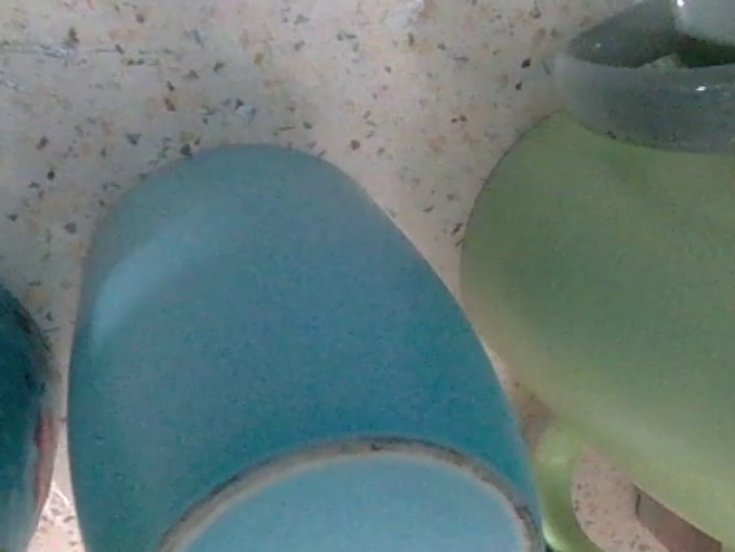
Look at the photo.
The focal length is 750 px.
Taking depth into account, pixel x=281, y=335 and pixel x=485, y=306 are 10.2 cm apart.
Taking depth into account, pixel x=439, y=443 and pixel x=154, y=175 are 10.0 cm apart.
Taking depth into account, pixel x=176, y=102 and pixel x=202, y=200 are 4.3 cm apart.
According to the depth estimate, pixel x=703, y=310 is 13.3 cm from the camera.
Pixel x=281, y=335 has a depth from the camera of 9.9 cm.
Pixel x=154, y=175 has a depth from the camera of 16.3 cm.
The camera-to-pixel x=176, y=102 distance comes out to 16.7 cm.
